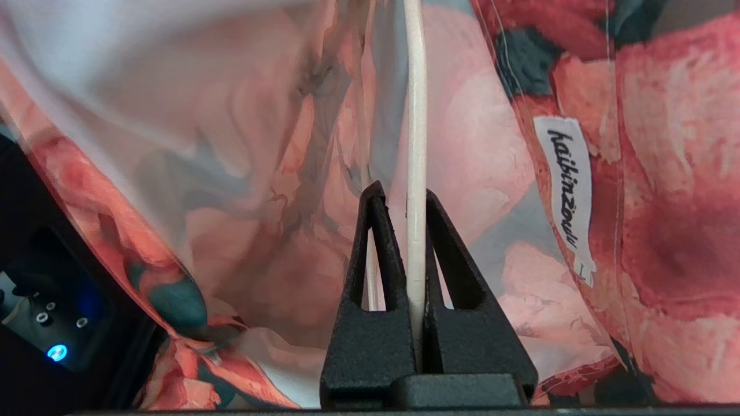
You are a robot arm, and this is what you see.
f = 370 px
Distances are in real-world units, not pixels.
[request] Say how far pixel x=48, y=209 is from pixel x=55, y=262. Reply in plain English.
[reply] roughly 6.8 cm
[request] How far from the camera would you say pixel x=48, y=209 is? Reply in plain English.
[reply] It's 24.6 cm away.
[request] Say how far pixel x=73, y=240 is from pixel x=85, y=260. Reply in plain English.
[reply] I get 2.6 cm.
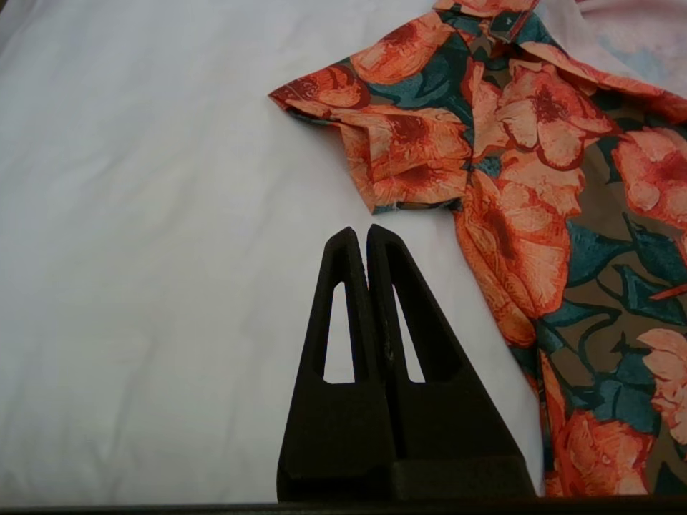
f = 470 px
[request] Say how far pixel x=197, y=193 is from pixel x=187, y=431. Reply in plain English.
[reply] roughly 15.9 cm
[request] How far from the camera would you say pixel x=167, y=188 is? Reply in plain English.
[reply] It's 32.4 cm away.
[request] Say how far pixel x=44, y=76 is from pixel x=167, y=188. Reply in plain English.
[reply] I get 16.2 cm.
